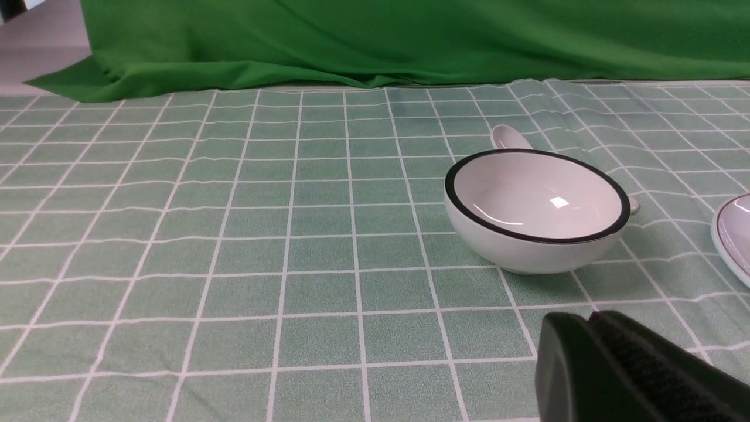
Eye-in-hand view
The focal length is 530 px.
the white bowl real width: 4.1 in.
